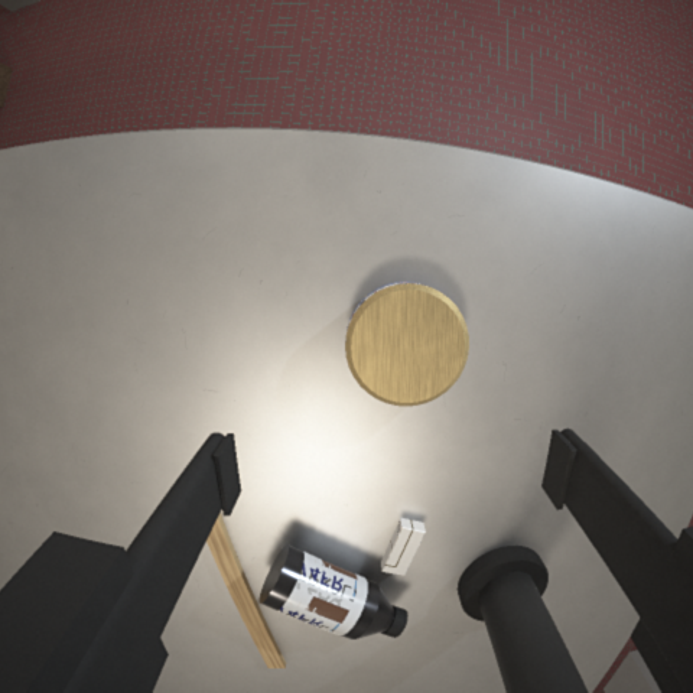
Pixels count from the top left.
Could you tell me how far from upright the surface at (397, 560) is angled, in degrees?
89
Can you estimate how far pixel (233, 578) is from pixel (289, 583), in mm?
87
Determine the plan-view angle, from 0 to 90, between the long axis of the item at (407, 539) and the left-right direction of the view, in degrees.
73
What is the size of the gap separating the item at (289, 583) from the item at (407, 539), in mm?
13
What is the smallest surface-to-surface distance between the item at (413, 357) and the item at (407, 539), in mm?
113
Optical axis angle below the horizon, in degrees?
79
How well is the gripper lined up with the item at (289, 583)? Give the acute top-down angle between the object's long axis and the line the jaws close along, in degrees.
30
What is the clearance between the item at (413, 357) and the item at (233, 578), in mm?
162
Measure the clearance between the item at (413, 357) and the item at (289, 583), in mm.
152
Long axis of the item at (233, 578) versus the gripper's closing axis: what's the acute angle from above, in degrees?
79
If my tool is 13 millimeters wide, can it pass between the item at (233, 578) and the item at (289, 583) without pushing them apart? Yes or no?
Yes
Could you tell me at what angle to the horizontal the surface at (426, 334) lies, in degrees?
0
